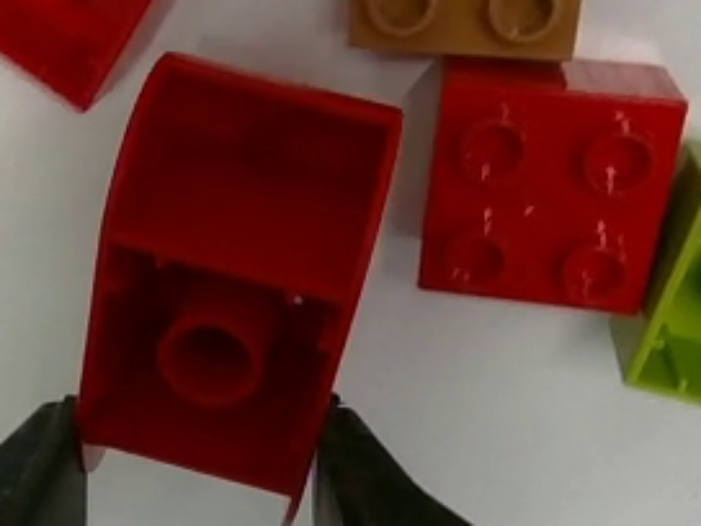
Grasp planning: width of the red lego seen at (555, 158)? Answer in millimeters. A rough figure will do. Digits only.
31

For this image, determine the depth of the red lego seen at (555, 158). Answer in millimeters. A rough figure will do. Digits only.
135

